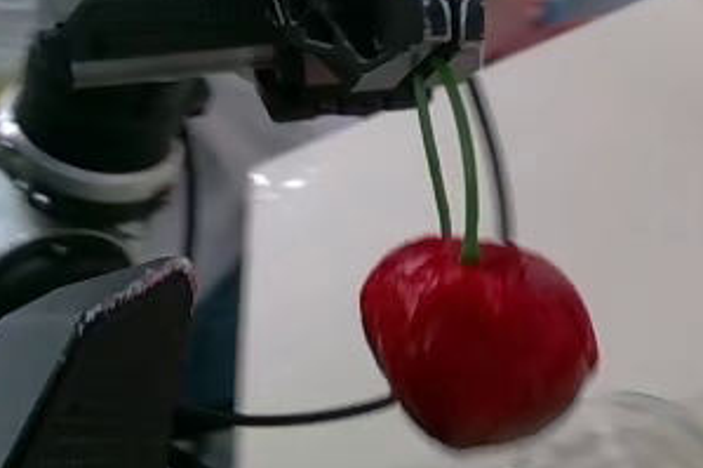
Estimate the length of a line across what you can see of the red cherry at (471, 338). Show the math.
Real size ≈ 2.6 cm
Edge pixels: (389, 380), (574, 287)
Apparent size = √((574 - 389)² + (380 - 287)²) = 207 px
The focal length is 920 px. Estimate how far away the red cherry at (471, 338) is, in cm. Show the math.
Distance from the camera = focal length · real size / apparent size = 920 · 2.6 / 207 = 11.6 cm
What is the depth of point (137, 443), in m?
0.08
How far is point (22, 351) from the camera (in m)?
0.07
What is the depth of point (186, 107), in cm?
32.7
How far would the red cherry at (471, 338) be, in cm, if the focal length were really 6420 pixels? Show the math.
Distance from the camera = focal length · real size / apparent size = 6420 · 2.6 / 207 = 80.6 cm
